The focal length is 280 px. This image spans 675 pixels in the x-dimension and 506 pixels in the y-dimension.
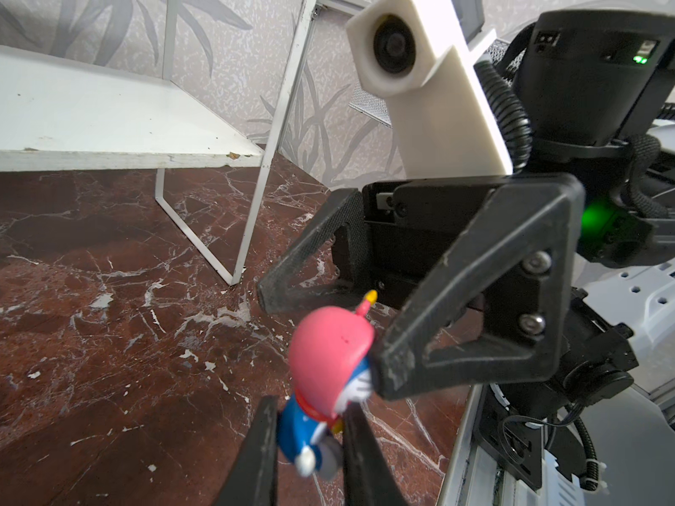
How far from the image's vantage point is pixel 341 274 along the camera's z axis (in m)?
0.165

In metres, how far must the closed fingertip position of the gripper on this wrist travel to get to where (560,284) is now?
0.094

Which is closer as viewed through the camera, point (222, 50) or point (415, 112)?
point (415, 112)

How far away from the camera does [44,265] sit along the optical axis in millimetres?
262

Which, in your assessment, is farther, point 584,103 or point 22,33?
point 22,33

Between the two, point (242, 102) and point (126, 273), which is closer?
point (126, 273)

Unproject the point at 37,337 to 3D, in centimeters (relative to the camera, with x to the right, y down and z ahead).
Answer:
(-25.1, 6.7, 21.5)

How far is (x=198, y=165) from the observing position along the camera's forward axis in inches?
8.61

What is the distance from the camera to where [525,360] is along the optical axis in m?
0.109

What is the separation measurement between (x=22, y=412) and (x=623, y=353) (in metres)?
0.505

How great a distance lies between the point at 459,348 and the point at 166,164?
21.4cm

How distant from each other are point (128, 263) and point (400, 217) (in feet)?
1.054

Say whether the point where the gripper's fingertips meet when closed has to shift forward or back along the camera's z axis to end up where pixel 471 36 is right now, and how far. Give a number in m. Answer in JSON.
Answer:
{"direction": "forward", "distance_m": 0.019}

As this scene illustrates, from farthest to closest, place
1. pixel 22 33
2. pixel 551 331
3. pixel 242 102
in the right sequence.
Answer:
pixel 242 102, pixel 22 33, pixel 551 331

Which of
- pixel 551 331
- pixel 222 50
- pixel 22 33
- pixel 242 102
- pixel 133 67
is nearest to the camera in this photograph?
pixel 551 331

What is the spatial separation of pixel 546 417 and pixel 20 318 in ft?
1.955

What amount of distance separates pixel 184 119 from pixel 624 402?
75.4 centimetres

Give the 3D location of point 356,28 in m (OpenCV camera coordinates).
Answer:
(0.007, -0.085, 0.116)

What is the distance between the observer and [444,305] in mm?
86

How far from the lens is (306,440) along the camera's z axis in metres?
0.073

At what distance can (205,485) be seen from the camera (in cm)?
19.6

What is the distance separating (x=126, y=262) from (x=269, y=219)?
9.58 inches

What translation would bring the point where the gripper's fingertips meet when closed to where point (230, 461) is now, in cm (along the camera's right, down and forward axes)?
(-7.4, 10.0, 11.9)

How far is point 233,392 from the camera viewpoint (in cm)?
25.3

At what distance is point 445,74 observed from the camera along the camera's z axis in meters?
0.112

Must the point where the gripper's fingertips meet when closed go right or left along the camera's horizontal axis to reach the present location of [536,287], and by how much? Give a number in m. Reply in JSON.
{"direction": "right", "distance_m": 0.077}

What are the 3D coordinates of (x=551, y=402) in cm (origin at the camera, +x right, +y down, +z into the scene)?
(24.4, 16.1, 35.2)
